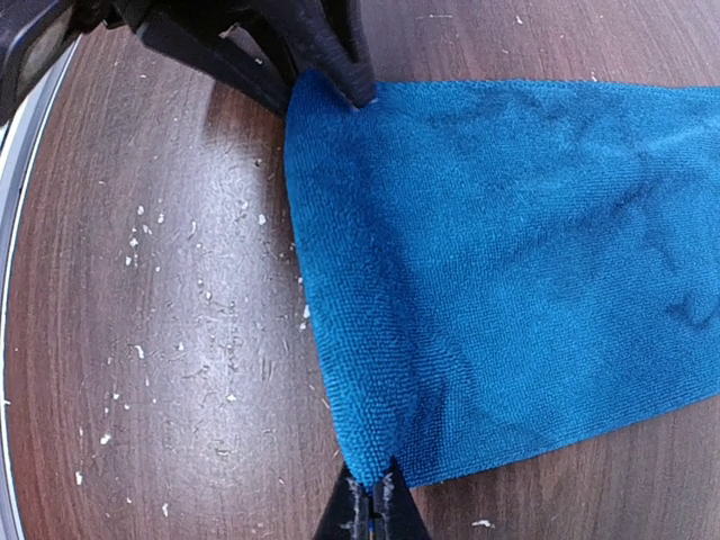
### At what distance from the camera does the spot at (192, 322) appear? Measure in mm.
137 millimeters

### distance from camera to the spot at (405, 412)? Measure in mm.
104 millimeters

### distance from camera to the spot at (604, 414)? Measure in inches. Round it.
4 inches

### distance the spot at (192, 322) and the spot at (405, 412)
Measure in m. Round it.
0.09 meters

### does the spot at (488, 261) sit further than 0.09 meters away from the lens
yes

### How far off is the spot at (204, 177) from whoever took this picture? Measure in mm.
149 millimeters

